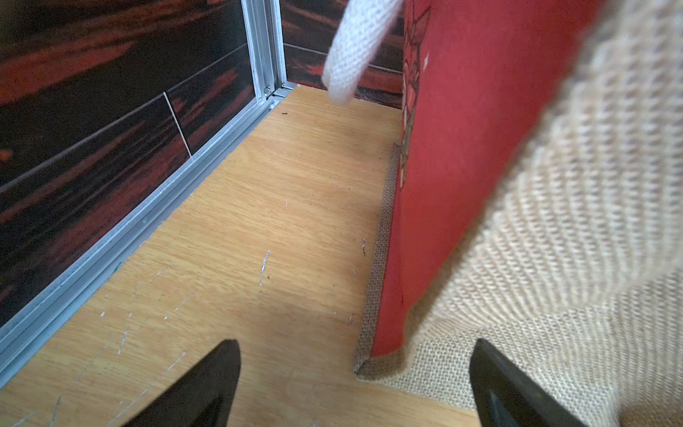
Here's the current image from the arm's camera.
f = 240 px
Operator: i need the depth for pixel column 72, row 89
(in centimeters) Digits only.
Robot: 18.7
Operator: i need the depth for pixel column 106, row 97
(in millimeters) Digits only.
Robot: 210
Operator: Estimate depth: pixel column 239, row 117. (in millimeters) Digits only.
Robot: 364
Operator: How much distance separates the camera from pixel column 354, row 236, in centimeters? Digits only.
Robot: 22.4
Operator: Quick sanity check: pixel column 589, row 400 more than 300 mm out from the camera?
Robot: no
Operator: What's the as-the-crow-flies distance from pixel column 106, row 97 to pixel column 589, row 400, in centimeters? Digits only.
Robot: 39.6
